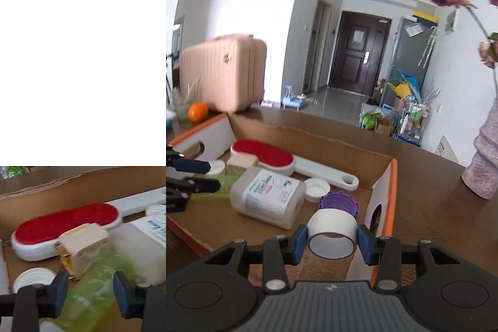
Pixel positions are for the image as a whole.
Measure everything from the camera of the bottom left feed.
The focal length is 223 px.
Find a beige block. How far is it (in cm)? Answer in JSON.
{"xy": [85, 249], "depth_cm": 19.6}
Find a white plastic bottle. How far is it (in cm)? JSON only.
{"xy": [164, 242], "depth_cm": 18.2}
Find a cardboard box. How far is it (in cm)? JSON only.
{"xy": [80, 189], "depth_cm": 27.4}
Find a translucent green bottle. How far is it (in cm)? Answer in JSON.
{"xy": [92, 299], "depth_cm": 14.4}
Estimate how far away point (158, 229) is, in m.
0.20
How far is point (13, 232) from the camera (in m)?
0.24
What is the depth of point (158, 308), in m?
0.08
